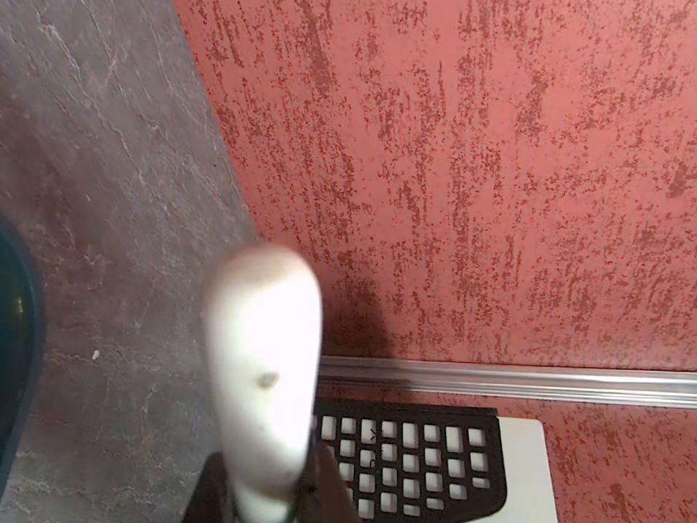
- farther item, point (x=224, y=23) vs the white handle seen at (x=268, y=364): Point (x=224, y=23).
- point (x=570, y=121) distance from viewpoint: 49.7 cm.
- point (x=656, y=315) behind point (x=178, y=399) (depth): 27.2 cm.
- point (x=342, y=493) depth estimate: 8.6 cm.
